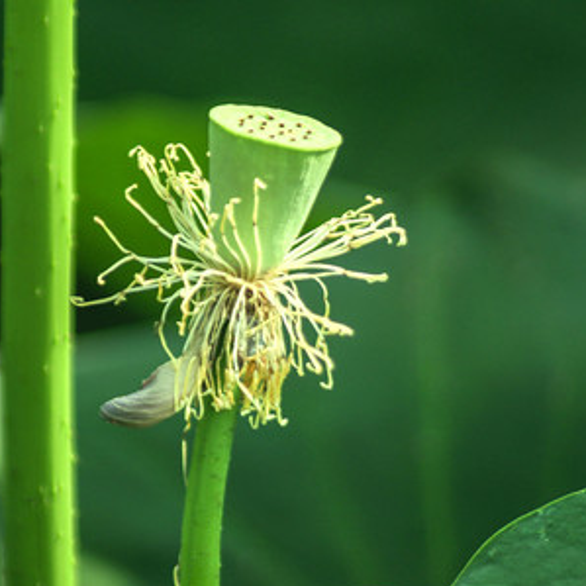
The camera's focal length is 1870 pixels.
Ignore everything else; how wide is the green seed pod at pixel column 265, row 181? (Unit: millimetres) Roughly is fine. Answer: 25mm
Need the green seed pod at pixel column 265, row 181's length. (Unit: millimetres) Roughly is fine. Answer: 38mm
